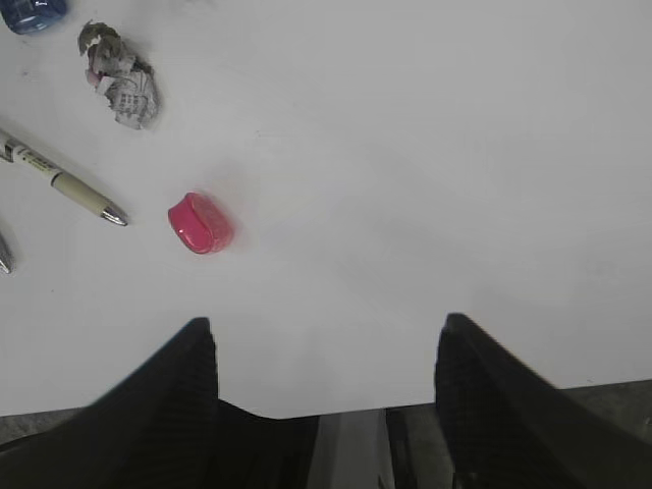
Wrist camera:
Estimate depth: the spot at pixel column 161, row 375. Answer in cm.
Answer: About 9 centimeters.
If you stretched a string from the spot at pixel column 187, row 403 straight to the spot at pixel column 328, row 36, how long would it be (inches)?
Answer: About 10 inches.
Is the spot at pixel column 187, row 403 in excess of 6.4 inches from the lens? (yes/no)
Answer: No.
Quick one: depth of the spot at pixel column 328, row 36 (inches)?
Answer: About 12 inches.
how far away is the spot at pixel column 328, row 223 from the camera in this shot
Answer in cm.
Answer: About 32 centimeters.
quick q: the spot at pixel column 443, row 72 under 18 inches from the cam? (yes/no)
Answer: Yes.
